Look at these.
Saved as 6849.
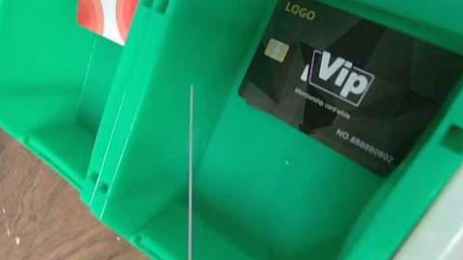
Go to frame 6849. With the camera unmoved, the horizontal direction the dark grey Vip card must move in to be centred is left.
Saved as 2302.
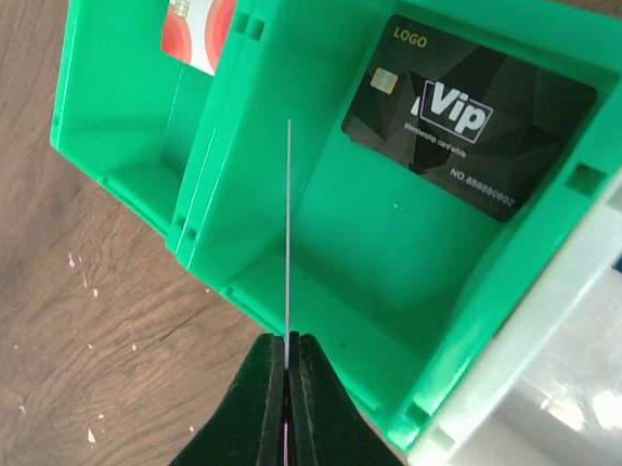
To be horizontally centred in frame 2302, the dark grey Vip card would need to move left.
